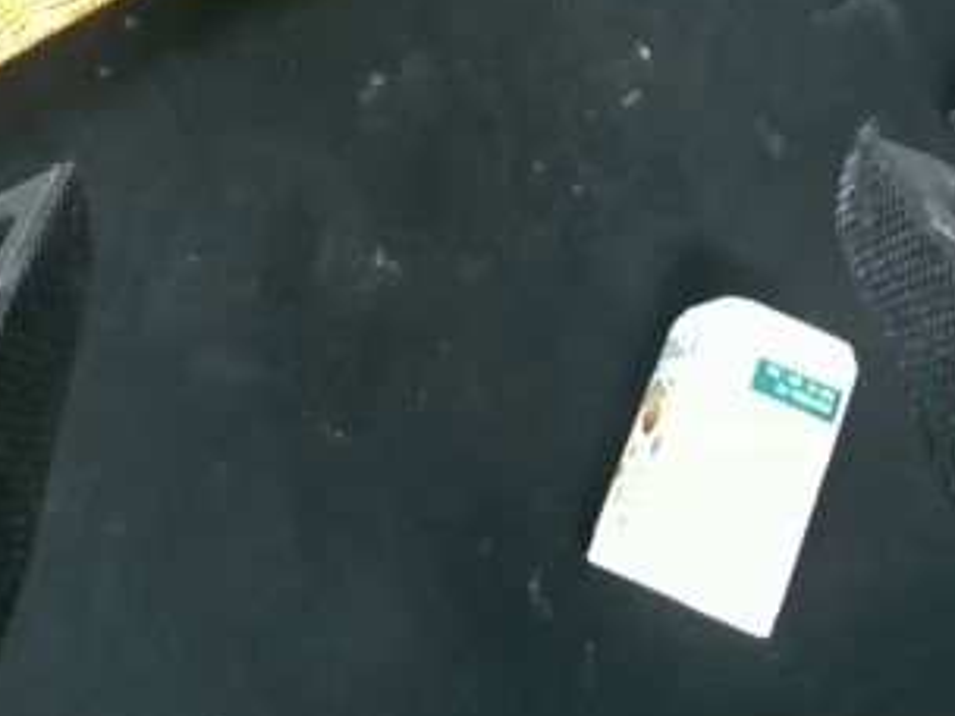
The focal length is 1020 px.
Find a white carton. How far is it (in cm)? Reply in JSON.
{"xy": [711, 494], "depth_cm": 25.7}
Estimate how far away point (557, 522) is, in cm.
29.2
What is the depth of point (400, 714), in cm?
28.0
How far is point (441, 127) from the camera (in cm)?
31.3
